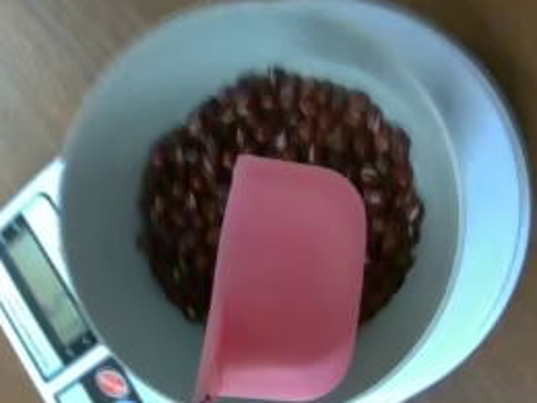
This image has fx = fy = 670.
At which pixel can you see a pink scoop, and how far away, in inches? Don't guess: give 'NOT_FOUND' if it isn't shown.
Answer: (x=281, y=286), 4.7 inches
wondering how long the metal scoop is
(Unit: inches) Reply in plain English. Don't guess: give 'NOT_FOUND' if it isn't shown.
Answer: NOT_FOUND
